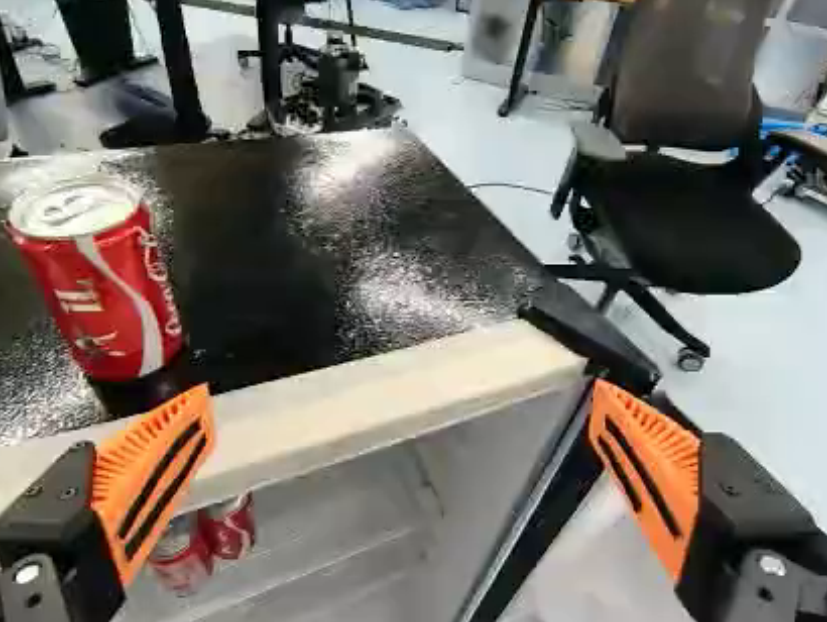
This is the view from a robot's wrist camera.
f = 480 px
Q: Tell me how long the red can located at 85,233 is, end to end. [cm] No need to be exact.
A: ~11 cm
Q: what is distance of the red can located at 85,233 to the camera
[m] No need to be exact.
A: ~0.22 m
